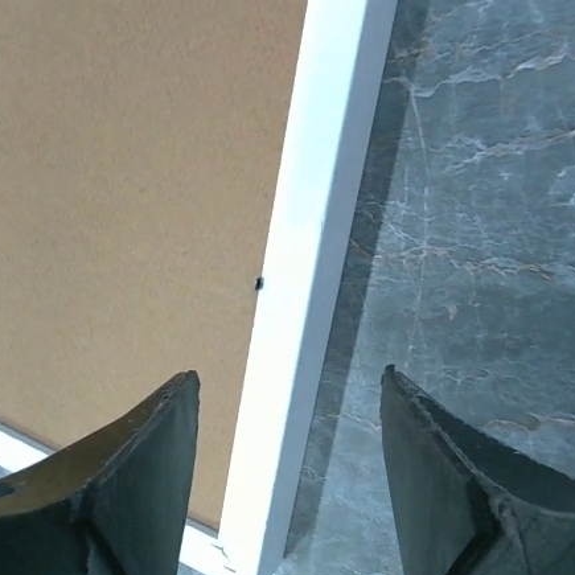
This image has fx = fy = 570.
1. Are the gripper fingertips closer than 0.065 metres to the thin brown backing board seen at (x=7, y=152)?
Nope
